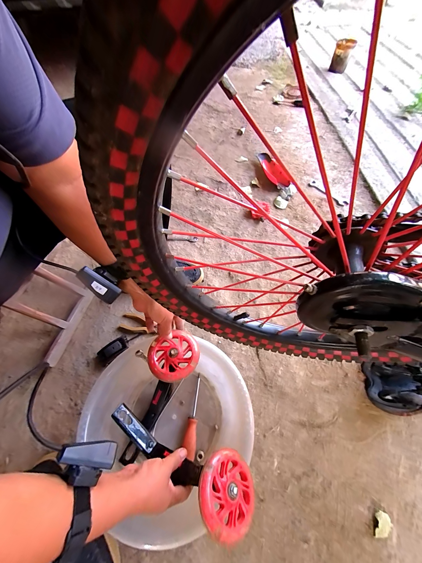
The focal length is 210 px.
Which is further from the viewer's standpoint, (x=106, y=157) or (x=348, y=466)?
(x=348, y=466)

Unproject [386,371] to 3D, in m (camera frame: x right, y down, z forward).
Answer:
(0.430, 0.221, 0.516)

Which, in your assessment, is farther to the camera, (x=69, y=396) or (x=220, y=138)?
(x=220, y=138)

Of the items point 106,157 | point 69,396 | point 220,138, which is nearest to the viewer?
point 106,157

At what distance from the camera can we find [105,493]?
29.0 centimetres

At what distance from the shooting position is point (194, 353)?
0.461m

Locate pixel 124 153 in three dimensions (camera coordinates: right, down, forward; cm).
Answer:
(-5.3, -7.8, 12.8)

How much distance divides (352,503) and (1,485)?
2.015ft

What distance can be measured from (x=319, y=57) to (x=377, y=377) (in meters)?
1.997

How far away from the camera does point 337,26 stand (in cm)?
174.9

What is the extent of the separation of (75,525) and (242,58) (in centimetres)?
228.8

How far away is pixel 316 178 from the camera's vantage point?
88.7cm

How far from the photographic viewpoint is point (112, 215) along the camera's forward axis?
17.5cm

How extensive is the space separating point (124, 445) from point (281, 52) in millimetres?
2303

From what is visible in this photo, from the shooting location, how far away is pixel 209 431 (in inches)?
19.85

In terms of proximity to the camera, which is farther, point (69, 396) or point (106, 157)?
point (69, 396)

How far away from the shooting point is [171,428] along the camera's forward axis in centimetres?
50.5

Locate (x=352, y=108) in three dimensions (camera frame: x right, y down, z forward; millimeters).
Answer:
(720, -878, 1070)

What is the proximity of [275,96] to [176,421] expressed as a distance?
170.5 centimetres

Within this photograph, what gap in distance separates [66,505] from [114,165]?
0.370 m

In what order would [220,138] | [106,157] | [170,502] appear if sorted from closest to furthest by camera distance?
1. [106,157]
2. [170,502]
3. [220,138]

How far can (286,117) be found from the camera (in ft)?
3.704

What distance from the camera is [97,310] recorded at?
667 mm
